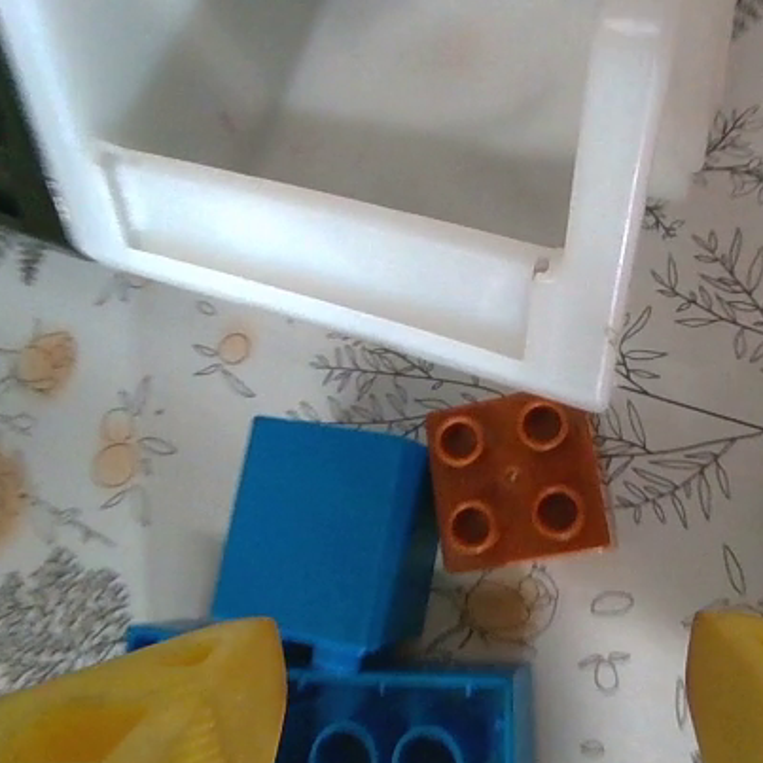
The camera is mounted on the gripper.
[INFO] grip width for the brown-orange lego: 0.031 m
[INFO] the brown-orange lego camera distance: 0.138 m
